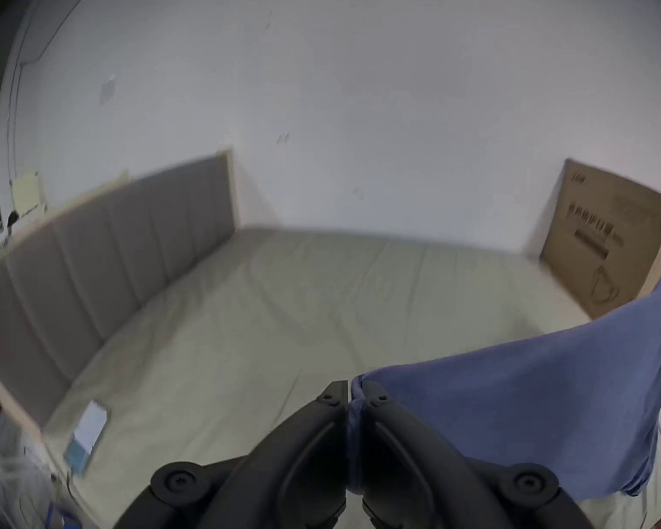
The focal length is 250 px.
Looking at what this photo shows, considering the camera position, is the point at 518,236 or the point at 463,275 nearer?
the point at 463,275

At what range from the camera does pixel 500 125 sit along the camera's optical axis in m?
0.730

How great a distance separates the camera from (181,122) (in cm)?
101.2

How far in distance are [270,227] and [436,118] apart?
2.901 feet

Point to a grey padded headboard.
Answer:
[96, 259]

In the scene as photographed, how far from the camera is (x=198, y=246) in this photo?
0.898 meters

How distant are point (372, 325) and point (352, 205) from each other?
63.8 cm

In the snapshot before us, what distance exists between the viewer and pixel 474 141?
0.797 meters

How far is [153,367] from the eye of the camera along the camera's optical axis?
0.430 m

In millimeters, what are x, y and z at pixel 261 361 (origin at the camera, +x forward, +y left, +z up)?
(466, 145, -197)

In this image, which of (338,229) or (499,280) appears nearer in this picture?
(499,280)

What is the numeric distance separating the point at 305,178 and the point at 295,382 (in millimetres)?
863

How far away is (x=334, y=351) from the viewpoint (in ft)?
1.601

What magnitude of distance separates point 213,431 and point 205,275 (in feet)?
1.826

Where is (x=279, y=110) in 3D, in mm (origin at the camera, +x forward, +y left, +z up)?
(917, 233, 662)

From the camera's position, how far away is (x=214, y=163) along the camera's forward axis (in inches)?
36.50

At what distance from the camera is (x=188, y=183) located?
794 mm

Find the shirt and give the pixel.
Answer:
(546, 410)

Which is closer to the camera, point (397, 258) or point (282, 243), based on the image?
point (397, 258)
